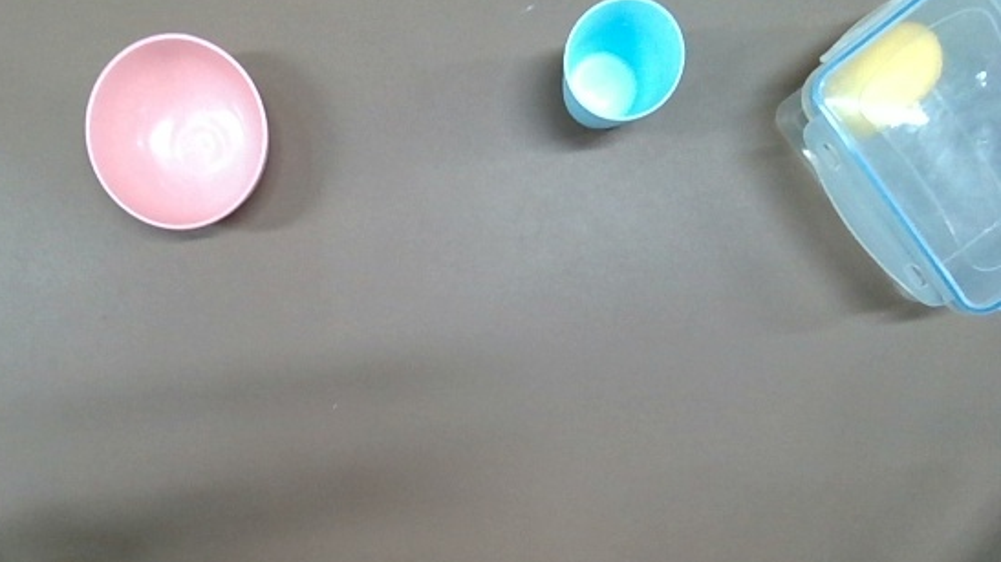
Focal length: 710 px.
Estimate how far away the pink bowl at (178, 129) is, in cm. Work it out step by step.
Real span ≈ 13.6 cm
Edges: (176, 33), (176, 227)
Apparent span = 227 - 33 = 194 px
Depth = focal length × real span / apparent span = 710 × 13.6 / 194 = 49.8 cm
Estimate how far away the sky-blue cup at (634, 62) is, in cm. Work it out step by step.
Real span ≈ 8.3 cm
Edges: (564, 62), (683, 62)
Apparent span = 683 - 564 = 119 px
Depth = focal length × real span / apparent span = 710 × 8.3 / 119 = 49.5 cm
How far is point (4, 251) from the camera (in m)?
0.577
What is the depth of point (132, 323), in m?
0.579
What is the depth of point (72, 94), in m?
0.554
